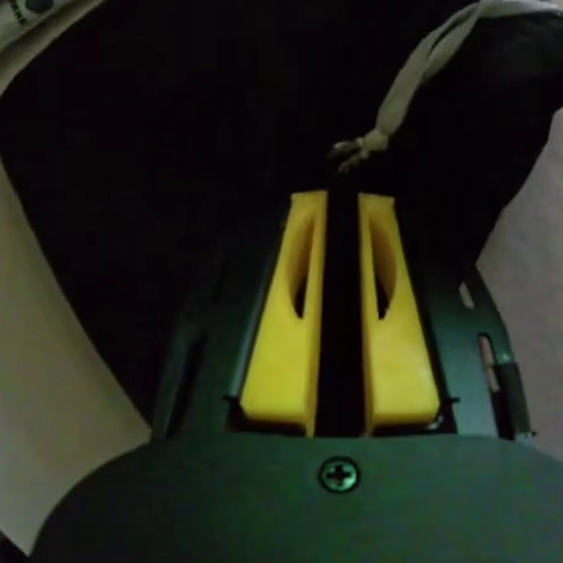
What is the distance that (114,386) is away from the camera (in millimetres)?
298

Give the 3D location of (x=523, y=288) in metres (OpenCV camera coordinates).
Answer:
(0.196, 0.014, 0.251)

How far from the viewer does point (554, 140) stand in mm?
239

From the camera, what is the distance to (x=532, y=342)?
25.2 cm

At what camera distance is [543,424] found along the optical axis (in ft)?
0.828

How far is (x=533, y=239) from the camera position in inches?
9.74

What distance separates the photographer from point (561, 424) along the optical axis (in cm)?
25.0

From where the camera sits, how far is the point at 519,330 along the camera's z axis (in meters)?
0.253

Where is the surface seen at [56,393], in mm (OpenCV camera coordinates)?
(-215, 114, 306)

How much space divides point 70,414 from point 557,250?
0.463m

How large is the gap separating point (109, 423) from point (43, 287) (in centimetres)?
13.4

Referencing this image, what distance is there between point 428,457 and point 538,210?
0.285 m

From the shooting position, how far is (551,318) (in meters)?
0.248

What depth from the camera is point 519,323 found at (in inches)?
9.97

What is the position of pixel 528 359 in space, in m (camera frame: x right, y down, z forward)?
(0.201, 0.076, 0.253)

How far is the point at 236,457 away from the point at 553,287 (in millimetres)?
301
